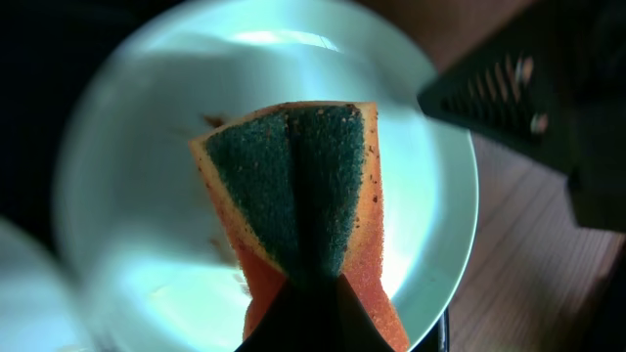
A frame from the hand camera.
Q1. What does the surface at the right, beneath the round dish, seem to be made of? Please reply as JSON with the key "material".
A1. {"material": "wood"}

Q2. Is it the case that the spot at pixel (183, 187) is closer to the camera than the spot at pixel (275, 279)?
A2. No

Q3. What distance is the orange sponge @ (294, 186) from the camera at, in meters?
A3. 0.084 m

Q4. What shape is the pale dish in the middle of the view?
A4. Round, like a disc

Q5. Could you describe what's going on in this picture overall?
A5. A close-up view looks onto a pale round plate with some brownish smudges on it, resting over a brown surface. An orange, sponge-like piece with a dark green face is in front of the plate, with dark gripper parts at the bottom and right. Part of another pale object shows at the lower left.

